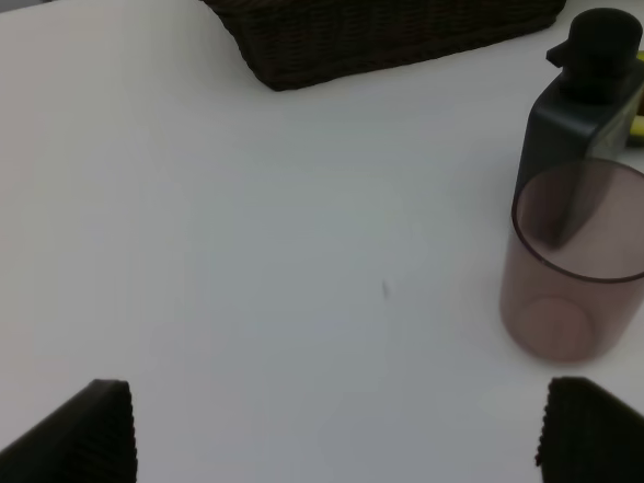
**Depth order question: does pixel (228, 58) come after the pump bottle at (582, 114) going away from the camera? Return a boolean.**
true

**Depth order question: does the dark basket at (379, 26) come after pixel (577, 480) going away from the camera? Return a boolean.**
true

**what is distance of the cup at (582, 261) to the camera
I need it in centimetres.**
36.9 cm or so.

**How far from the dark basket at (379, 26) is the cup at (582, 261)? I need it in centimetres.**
Close to 22.2 cm.

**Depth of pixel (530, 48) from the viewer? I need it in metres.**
Roughly 0.513 m.

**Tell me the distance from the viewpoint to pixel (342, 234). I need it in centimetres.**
Close to 42.3 cm.

